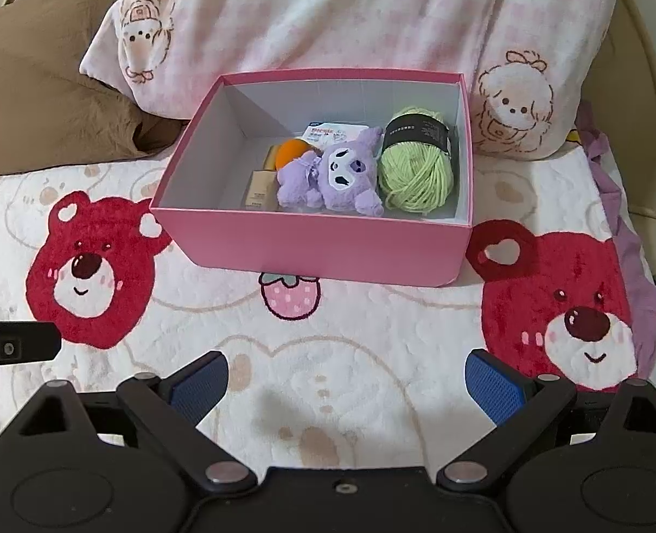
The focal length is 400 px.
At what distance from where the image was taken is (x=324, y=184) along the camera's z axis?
1.241ft

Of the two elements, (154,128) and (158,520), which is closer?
(158,520)

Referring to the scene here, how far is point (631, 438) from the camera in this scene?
5.2 cm

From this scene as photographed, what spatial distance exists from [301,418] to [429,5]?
1.401 feet

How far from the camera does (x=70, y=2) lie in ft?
1.392

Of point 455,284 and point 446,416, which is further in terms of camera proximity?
point 455,284

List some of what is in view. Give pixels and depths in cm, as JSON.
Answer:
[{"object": "bear-print blanket", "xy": [377, 350], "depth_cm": 35.3}]

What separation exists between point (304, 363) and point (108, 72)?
0.463 metres

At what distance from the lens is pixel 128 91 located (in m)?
0.476

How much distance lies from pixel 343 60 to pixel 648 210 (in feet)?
2.182

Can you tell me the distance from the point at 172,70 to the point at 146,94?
55 millimetres

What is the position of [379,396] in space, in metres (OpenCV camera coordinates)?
(0.043, 0.110, 0.329)

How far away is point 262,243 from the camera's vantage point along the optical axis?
357mm

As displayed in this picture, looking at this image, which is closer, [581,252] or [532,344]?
[532,344]

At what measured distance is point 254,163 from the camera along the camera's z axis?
1.607 ft

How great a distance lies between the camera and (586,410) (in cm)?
7.3

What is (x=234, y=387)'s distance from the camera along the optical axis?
0.350 metres

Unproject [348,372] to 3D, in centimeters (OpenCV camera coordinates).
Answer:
(1.7, 9.2, 34.4)
